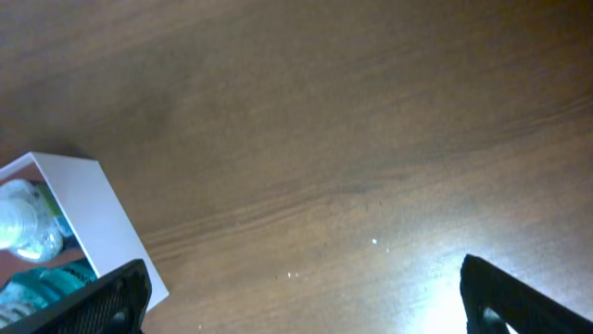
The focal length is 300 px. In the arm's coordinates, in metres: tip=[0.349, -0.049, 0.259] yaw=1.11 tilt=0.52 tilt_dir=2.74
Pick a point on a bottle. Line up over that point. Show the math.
Bottle: at (38, 287)
Spot straight below the gripper: (301, 216)
Gap right in the image ≈ -0.215 m
Gap up in the image ≈ -0.053 m
Image right, in the arm's axes = (cos(yaw), sin(yaw)) = (cos(1.11), sin(1.11)) = (0.445, 0.896)
Image up, in the arm's axes = (-sin(yaw), cos(yaw)) = (-0.896, 0.445)
Move = gap right × image right + gap up × image up = -0.215 × (0.445, 0.896) + (-0.053) × (-0.896, 0.445) = (-0.048, -0.216) m
Goal = tip + move = (0.349, -0.049) + (-0.048, -0.216) = (0.301, -0.265) m
Length of the move = √((-0.048)² + (-0.216)²) = 0.221 m
Lined up already (within 0.02 m)? 0.221 ≥ 0.02, so no
